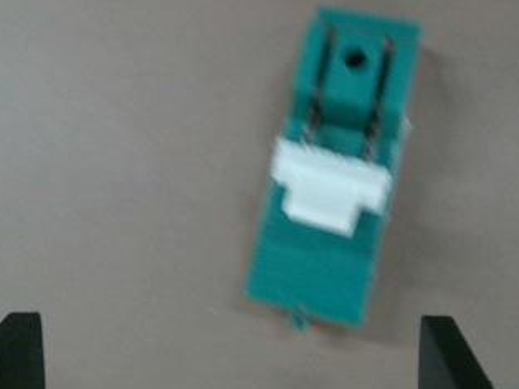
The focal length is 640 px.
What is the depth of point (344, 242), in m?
0.228
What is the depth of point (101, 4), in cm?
30.2
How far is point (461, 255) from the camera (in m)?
0.252
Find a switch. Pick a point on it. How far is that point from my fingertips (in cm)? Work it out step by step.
Where the fingertips would meet: at (231, 352), depth ≈ 16.4 cm
Switch: at (334, 177), depth ≈ 21.3 cm
Forward = object depth - fingertip depth = 21.3 - 16.4 = 4.9 cm
Right of the fingertips ≈ 3.1 cm
Down from the fingertips ≈ -4.0 cm
Total distance = √(forward² + right² + down²) = √(4.9² + 3.1² + (-4.0)²) = 7.0 cm
